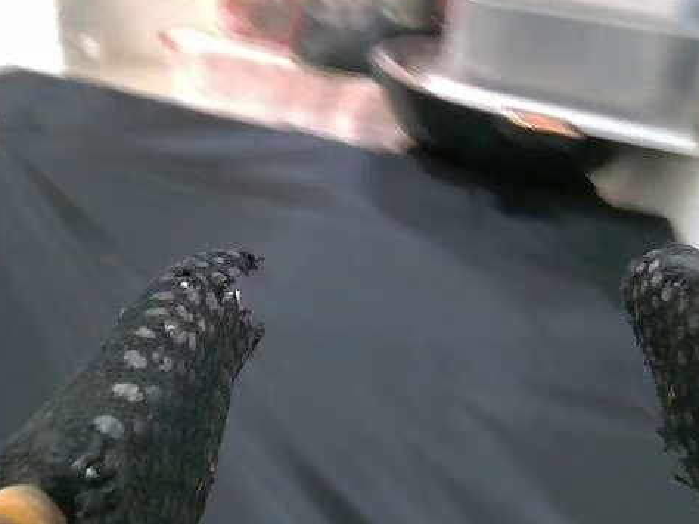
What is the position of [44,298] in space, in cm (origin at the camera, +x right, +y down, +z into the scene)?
(-19.3, 2.3, 39.2)

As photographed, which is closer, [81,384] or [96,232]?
[81,384]

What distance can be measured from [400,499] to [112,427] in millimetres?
257

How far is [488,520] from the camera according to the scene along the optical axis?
288mm

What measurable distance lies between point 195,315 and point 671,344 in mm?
65

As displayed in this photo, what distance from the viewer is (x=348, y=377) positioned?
0.36 metres

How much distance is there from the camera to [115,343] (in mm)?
71

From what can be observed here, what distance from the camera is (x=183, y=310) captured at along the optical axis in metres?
0.07

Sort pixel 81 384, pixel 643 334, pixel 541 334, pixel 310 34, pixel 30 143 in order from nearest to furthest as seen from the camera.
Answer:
pixel 81 384 < pixel 643 334 < pixel 541 334 < pixel 30 143 < pixel 310 34

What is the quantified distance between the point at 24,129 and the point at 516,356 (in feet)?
1.76

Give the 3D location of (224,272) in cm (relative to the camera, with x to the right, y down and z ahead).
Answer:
(-1.9, 0.1, 9.0)

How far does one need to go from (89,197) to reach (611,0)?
50.8cm

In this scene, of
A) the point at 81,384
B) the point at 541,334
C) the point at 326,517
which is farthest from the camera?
the point at 541,334

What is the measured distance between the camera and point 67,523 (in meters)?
0.06

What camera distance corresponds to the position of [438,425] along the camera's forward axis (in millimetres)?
337

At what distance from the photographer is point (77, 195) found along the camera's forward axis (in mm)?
517

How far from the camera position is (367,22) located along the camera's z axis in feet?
3.22

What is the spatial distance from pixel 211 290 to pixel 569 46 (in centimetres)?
59.0

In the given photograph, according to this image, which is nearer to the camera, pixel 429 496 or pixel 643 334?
pixel 643 334

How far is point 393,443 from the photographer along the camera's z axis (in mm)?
323

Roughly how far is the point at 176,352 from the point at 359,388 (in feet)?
0.96

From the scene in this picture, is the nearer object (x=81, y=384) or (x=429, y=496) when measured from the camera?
(x=81, y=384)

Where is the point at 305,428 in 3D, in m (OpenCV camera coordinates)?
(-0.023, 0.089, 0.326)
